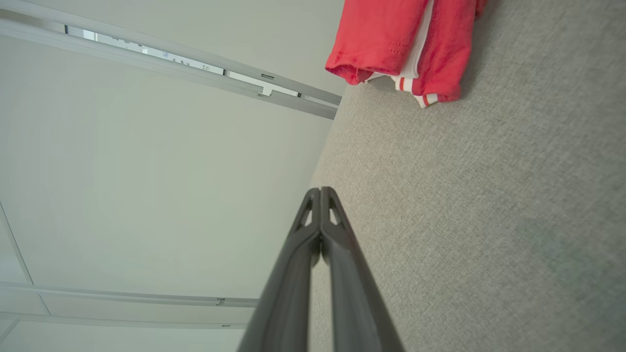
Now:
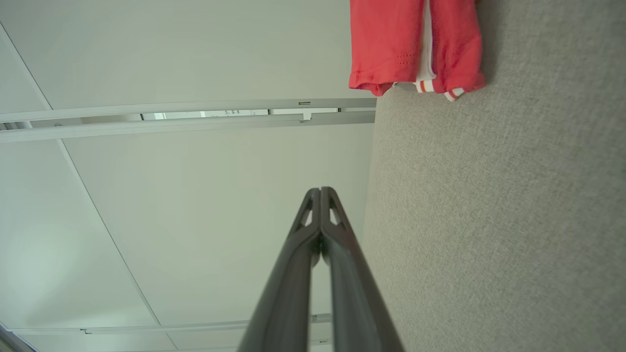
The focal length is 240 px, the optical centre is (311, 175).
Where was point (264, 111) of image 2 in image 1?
[219, 70]
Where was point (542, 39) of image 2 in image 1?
[523, 68]
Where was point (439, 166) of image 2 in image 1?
[393, 168]
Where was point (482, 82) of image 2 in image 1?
[458, 95]
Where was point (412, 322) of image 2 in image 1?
[327, 313]
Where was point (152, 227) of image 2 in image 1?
[49, 168]
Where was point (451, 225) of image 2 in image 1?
[390, 225]
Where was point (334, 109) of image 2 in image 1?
[295, 93]
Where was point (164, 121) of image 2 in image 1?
[96, 44]
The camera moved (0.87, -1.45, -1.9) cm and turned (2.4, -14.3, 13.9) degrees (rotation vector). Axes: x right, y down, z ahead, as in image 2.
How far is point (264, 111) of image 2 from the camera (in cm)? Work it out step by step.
Match in image 1: (219, 70)
Lens distortion: small
With the camera's turn undone = (219, 70) rotated by (-2.4, 14.3, -13.9) degrees = (264, 105)
Parallax in y = 105 - 111 = -6 px, too small to triangulate
Depth ≈ 72.2 cm
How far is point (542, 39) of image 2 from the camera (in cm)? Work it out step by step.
Match in image 1: (523, 68)
Lens distortion: too large to triangulate
Depth ≈ 12.2 cm
